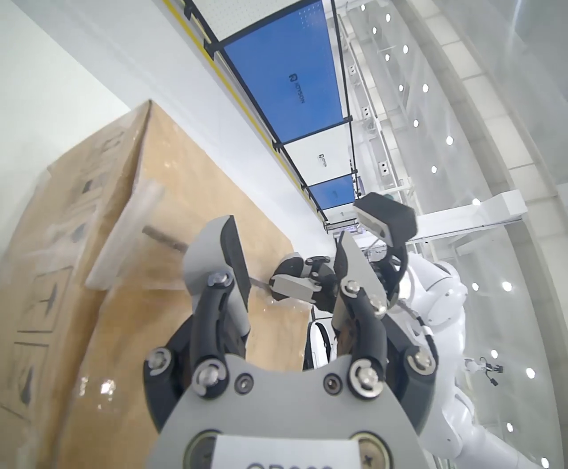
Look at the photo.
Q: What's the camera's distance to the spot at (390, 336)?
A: 0.08 m
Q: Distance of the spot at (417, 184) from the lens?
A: 7.39 m
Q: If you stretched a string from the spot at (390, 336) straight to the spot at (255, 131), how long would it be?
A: 2.75 m
